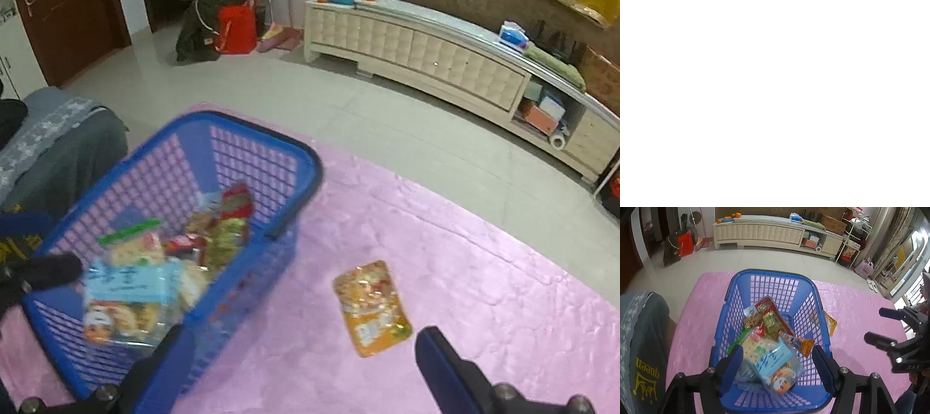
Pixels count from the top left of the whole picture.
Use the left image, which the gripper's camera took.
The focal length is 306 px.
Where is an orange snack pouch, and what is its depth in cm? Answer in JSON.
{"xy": [370, 308], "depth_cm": 28.7}
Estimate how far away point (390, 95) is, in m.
1.257
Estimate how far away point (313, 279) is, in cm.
31.2
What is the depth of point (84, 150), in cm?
53.3
